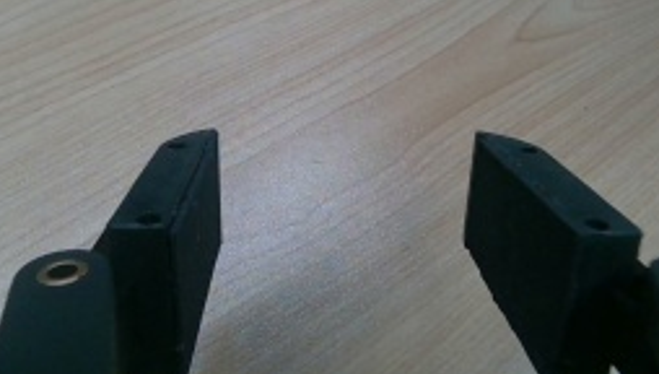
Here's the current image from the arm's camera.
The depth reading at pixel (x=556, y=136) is 16 cm.
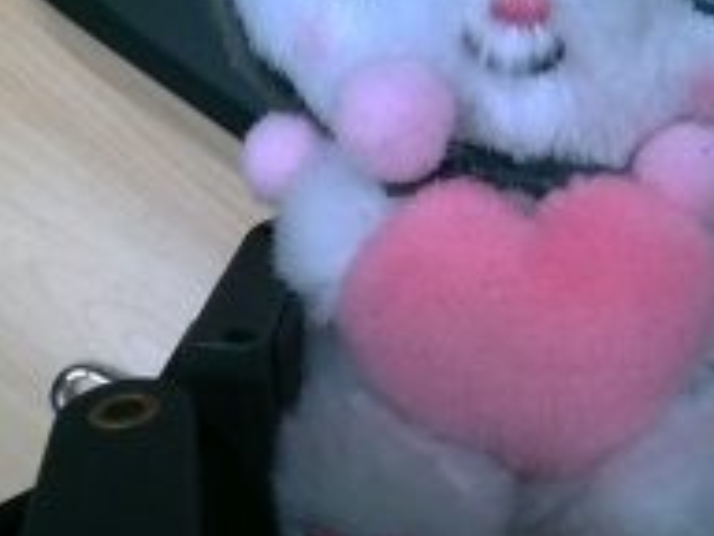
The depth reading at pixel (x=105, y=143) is 34 cm.
